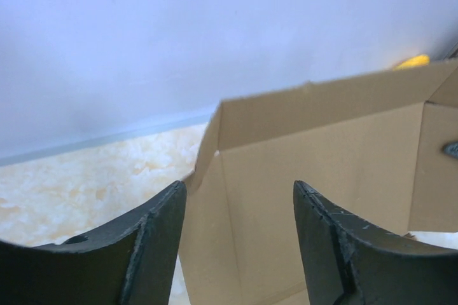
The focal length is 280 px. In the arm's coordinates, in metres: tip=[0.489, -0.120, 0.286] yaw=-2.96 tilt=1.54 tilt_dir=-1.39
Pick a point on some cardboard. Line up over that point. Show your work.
Cardboard: at (351, 135)
Going straight down, the gripper lands at: (222, 264)
Error right in the picture ≈ 0.124 m
Error up in the picture ≈ 0.112 m
Picture right, in the arm's axes = (cos(yaw), sin(yaw)) = (cos(-2.96), sin(-2.96)) = (-0.984, -0.181)
Picture up, in the arm's axes = (-sin(yaw), cos(yaw)) = (0.181, -0.984)
Move = error right × picture right + error up × picture up = 0.124 × (-0.984, -0.181) + 0.112 × (0.181, -0.984) = (-0.102, -0.133) m
Target = tip + move = (0.489, -0.120) + (-0.102, -0.133) = (0.387, -0.253) m
Length of the move = √((-0.102)² + (-0.133)²) = 0.168 m
Lined up to begin with (within 0.02 m)? 0.168 ≥ 0.02, so no
